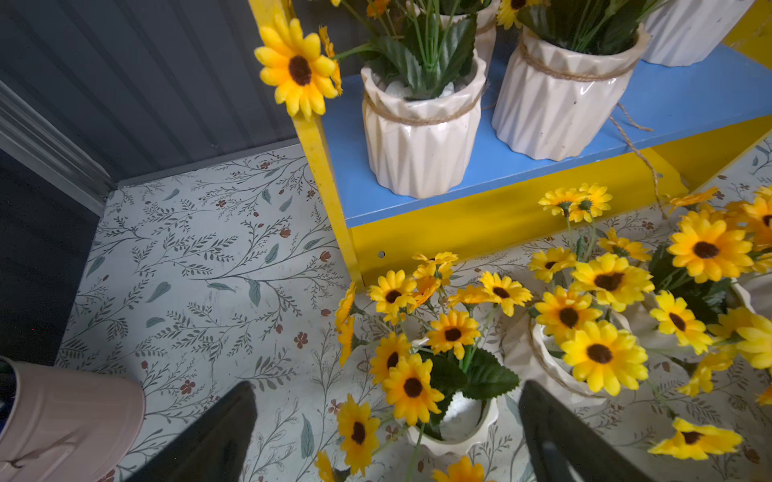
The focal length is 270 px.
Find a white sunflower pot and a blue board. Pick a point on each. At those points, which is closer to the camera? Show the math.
White sunflower pot: pixel (551, 114), depth ≈ 21.2 cm
Blue board: pixel (682, 101), depth ≈ 27.7 cm
Compare the depths: 21.2 < 27.7
Closer: white sunflower pot
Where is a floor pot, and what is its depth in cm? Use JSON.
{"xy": [70, 430], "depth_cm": 22.0}
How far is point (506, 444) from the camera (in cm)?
25.8
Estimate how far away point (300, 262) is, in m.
0.369
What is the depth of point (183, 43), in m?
0.377
